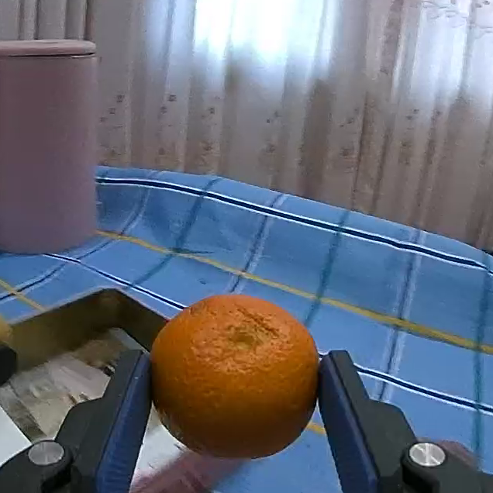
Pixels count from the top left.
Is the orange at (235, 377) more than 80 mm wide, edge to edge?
No.

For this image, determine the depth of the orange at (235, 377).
~107 mm.

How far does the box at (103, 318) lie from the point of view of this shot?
~344 mm.

